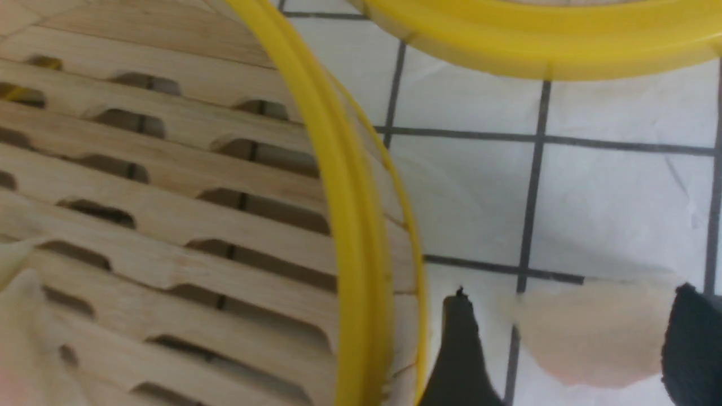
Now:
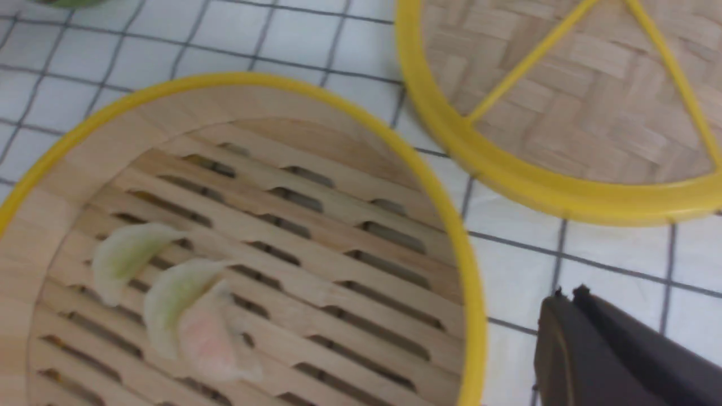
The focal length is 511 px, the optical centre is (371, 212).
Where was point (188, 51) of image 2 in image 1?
out of view
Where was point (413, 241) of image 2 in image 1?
[307, 159]
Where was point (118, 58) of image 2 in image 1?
out of view
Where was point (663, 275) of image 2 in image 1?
[712, 143]
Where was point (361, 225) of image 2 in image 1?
[227, 148]
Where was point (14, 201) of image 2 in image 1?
out of view
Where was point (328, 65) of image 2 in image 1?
out of view
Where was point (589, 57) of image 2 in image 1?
out of view
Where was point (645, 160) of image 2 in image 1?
out of view
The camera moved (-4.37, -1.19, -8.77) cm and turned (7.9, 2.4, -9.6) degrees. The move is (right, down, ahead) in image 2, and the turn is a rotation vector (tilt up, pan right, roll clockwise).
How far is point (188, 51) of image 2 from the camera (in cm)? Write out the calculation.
In image 1: out of view, so can't triangulate
Estimated depth ≈ 33.6 cm
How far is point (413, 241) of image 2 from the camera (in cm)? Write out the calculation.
In image 1: (307, 159)
Lens distortion: small
Corrected for the turn = (307, 159) rotated by (-7.9, -2.4, 9.6) degrees = (290, 218)
Disparity in x = 290 − 413 = -123 px
Pixels from centre = 290 − 371 = -81 px
Depth = (focal length × move right − pixels from centre × move ahead) ÷ disparity = (511 × (-4.37) − (-81) × (-8.77)) ÷ (-123) = (-2233.07 − 710.37) ÷ (-123) = -2943.44 ÷ (-123) = 23.9 cm
